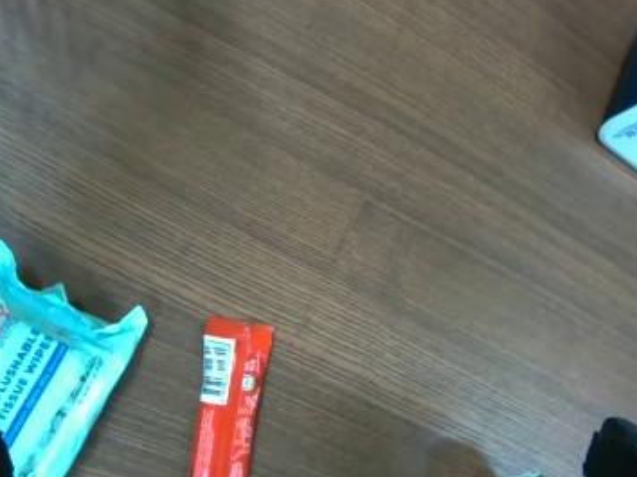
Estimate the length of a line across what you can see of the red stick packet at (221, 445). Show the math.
Actual size ≈ 2.8 cm
Opposite edges: (195, 442), (250, 449)
Size in pixels = √((250 − 195)² + (449 − 442)²) = 55 px
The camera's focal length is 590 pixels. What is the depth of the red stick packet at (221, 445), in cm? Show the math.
Distance from the camera = focal length × actual size ÷ size in pixels = 590 × 2.8 ÷ 55 = 30.0 cm
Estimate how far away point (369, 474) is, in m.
0.322
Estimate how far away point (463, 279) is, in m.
0.355
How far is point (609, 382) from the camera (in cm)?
38.5
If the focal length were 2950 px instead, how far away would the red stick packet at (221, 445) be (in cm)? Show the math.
Distance from the camera = focal length × actual size ÷ size in pixels = 2950 × 2.8 ÷ 55 = 150.2 cm
